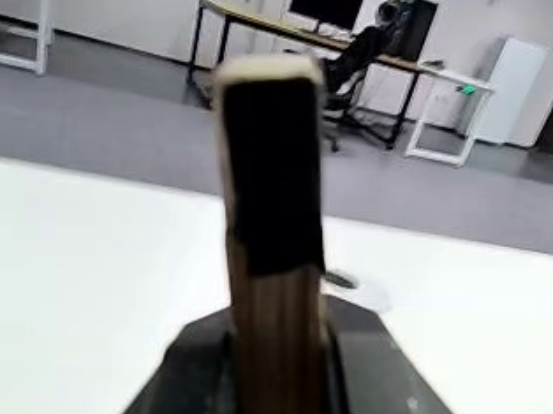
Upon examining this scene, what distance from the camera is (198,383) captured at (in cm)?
6.6

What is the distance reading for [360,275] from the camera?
45.9 cm

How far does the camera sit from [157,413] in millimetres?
62

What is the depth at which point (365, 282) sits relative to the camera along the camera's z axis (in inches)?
17.73

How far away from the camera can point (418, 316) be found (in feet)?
1.383

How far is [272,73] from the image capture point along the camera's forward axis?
0.215 feet
